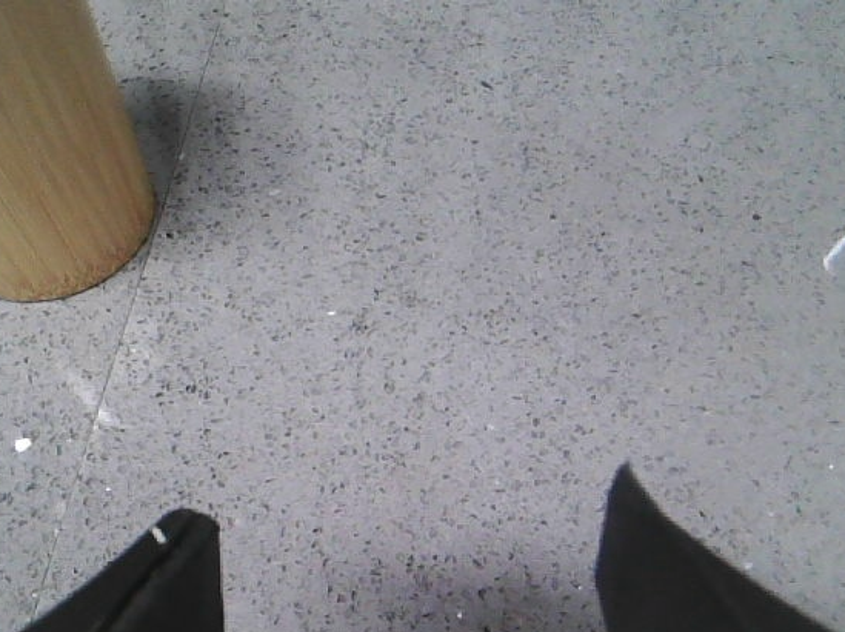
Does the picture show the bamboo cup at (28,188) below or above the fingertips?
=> The bamboo cup at (28,188) appears above the fingertips in the picture.
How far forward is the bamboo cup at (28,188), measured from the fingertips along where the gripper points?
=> Still 13 cm.
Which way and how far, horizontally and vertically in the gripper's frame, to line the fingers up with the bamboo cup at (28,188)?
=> Move the gripper 11 cm left and 4 cm up.
